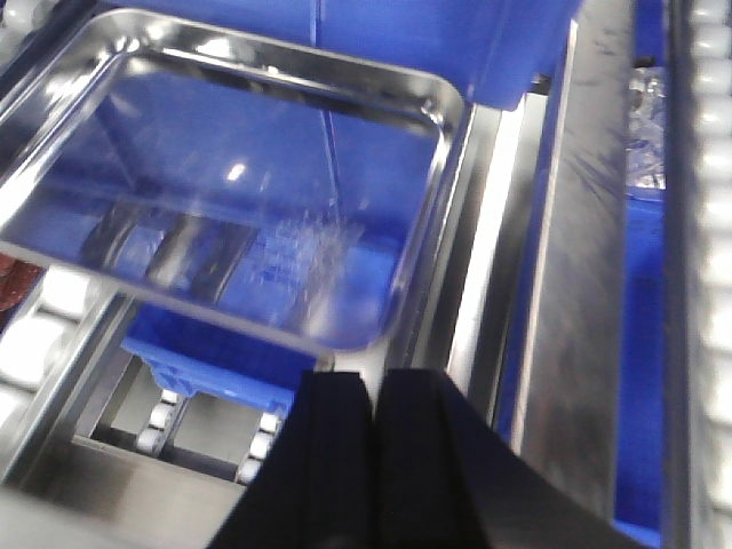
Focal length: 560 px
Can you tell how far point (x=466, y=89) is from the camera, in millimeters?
349 millimeters.
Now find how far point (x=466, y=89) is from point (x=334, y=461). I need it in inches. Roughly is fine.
12 inches.
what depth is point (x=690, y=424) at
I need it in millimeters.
249 millimeters.
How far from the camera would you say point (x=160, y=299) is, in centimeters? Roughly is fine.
26 centimeters.
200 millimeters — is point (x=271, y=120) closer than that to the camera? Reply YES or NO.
NO.
